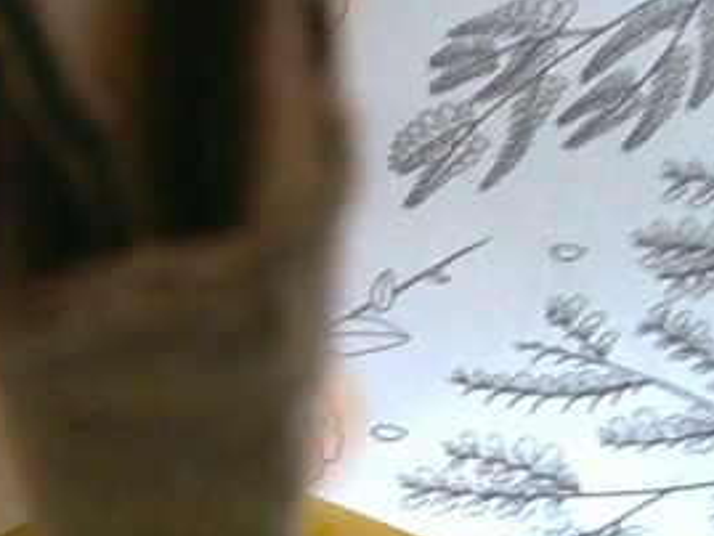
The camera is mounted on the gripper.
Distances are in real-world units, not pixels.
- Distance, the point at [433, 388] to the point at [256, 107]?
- 0.049 meters
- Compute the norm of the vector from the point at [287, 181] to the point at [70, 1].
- 0.038 meters
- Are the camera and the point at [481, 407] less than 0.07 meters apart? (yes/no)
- No
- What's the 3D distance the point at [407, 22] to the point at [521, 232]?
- 0.033 meters
